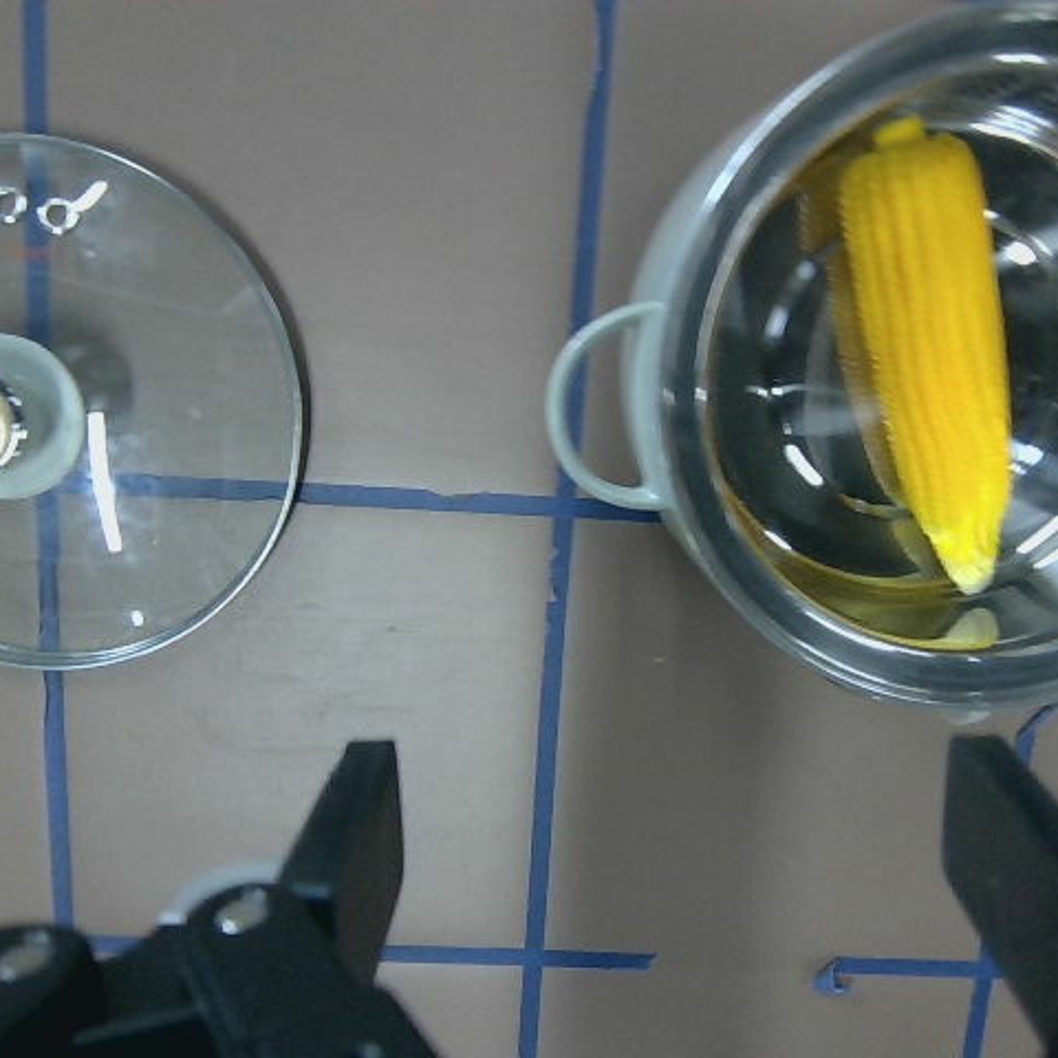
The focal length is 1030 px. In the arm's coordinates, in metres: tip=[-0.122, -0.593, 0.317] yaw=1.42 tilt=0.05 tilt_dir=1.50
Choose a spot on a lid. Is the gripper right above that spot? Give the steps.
Lid: pixel (150, 519)
Where the gripper would land: (601, 469)
Gap right in the image ≈ -0.207 m
Gap up in the image ≈ -0.017 m
Image right, in the arm's axes = (cos(yaw), sin(yaw)) = (cos(1.42), sin(1.42)) = (0.150, 0.989)
Image up, in the arm's axes = (-sin(yaw), cos(yaw)) = (-0.989, 0.150)
Move = gap right · image right + gap up · image up = -0.207 · (0.150, 0.989) + (-0.017) · (-0.989, 0.150) = (-0.014, -0.207) m
New position = tip + move = (-0.122, -0.593) + (-0.014, -0.207) = (-0.136, -0.800) m
Distance to move = √((-0.014)² + (-0.207)²) = 0.207 m
Lined up (within 0.02 m)? 0.207 ≥ 0.02, so no
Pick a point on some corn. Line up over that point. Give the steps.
Corn: pixel (931, 375)
Where the gripper would land: (601, 469)
Gap right in the image ≈ 0.120 m
Gap up in the image ≈ 0.045 m
Image right, in the arm's axes = (cos(yaw), sin(yaw)) = (cos(1.42), sin(1.42)) = (0.150, 0.989)
Image up, in the arm's axes = (-sin(yaw), cos(yaw)) = (-0.989, 0.150)
Move = gap right · image right + gap up · image up = 0.120 · (0.150, 0.989) + 0.045 · (-0.989, 0.150) = (-0.027, 0.125) m
New position = tip + move = (-0.122, -0.593) + (-0.027, 0.125) = (-0.149, -0.468) m
Distance to move = √((-0.027)² + 0.125²) = 0.128 m
Already lined up (within 0.02 m)? 0.128 ≥ 0.02, so no
